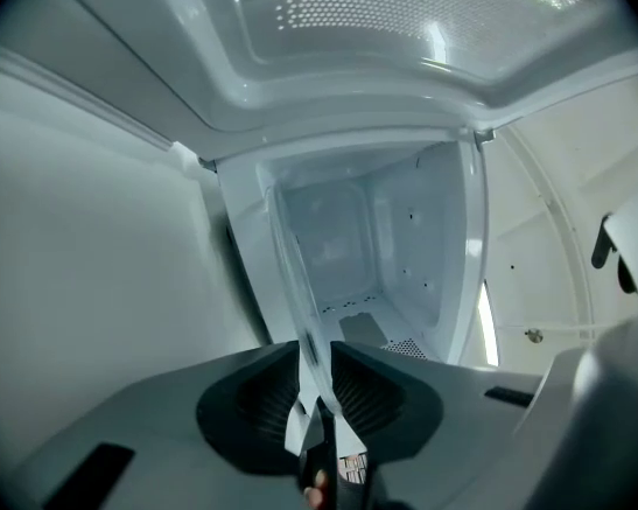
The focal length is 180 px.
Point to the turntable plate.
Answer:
(294, 315)

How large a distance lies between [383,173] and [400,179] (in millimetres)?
47

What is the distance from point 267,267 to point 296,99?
0.331ft

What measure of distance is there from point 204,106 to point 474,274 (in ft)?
0.79

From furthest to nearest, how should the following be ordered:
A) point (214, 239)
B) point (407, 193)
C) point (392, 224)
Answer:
point (392, 224)
point (407, 193)
point (214, 239)

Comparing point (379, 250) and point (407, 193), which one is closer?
point (407, 193)

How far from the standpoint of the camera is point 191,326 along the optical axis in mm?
83

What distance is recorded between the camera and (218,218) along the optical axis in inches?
5.33

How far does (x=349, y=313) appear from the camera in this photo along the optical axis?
14.18 inches

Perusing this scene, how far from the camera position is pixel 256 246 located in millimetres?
118

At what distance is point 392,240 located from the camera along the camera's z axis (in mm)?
331

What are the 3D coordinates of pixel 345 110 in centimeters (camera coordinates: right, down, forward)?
(1.4, -7.4, 7.4)

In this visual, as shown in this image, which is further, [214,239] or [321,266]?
[321,266]

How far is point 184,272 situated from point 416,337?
1.022 ft

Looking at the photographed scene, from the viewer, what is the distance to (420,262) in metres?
0.25

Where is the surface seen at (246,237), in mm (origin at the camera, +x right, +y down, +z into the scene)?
(-49, -12, 115)

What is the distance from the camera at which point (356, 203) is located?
360mm

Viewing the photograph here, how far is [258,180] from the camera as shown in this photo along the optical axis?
0.350 ft
